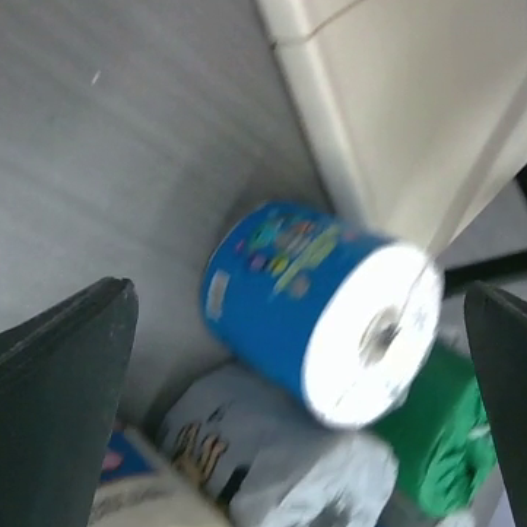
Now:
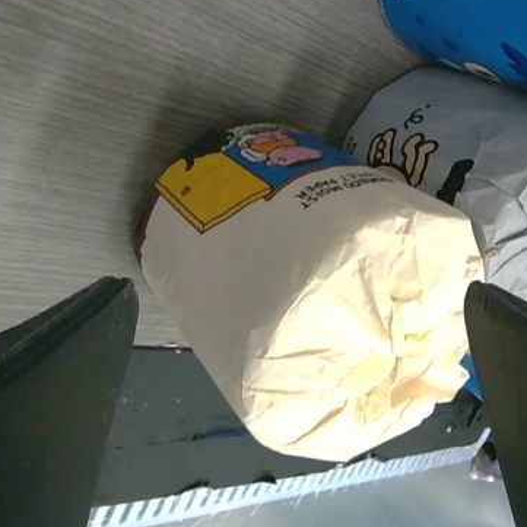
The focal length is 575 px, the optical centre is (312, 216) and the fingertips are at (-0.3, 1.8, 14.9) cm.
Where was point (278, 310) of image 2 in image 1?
out of view
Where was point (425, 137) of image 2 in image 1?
[220, 437]
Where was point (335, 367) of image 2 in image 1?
out of view
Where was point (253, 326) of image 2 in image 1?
out of view
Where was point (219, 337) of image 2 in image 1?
out of view
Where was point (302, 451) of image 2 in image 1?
out of view
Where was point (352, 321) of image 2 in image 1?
out of view
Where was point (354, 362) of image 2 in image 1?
out of view
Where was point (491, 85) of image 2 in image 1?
[277, 392]
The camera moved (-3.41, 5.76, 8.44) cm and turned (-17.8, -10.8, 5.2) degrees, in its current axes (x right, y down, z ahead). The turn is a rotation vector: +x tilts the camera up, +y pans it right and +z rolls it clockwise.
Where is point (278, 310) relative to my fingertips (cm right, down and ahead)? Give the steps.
Match in image 1: out of view, so can't triangulate
Depth by eye ≈ 18.2 cm
Right of the camera = (x - centre x) × depth / focal length = (278 - 312) × 18.2 / 575 = -1.1 cm
Down from the camera = (y - centre y) × depth / focal length = (310 - 216) × 18.2 / 575 = 3.0 cm
Offset = (right, down, depth) - fingertips = (-1.1, 3.0, 18.2) - (-0.3, 1.8, 14.9) = (-0.8, 1.2, 3.3) cm
Between the fingers? no
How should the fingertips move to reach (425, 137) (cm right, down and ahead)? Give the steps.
Match in image 1: (220, 437)
Lens distortion: small
Corrected for the turn = (220, 437) rotated by (17.8, 10.8, -5.2) degrees = (343, 249)
Disparity in y = 249 - 137 = 112 px
Pixels from centre = 249 - 216 = 33 px
Depth = (focal length × move down - pixels from centre × move ahead) / disparity = (575 × 5.76 - 33 × 8.44) / 112 = (3312 - 278.52) / 112 = 3033.48 / 112 = 27.1 cm
Right of the camera = (x - centre x) × depth / focal length = (425 - 312) × 27.1 / 575 = 5.3 cm
Down from the camera = (y - centre y) × depth / focal length = (137 - 216) × 27.1 / 575 = -3.7 cm
Offset = (right, down, depth) - fingertips = (5.3, -3.7, 27.1) - (-0.3, 1.8, 14.9) = (5.6, -5.5, 12.2) cm
Between the fingers? no
